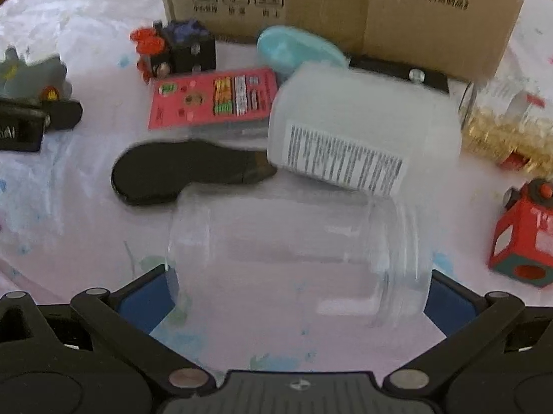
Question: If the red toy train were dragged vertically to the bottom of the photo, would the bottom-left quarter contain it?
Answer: no

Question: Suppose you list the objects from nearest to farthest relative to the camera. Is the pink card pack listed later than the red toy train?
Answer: yes

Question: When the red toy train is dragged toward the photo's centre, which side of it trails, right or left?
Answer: right

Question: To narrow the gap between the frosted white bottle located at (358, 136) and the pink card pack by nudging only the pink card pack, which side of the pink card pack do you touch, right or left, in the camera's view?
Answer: left

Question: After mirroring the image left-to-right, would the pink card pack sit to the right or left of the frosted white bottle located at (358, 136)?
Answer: right

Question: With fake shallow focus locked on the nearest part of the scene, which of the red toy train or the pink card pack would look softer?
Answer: the pink card pack

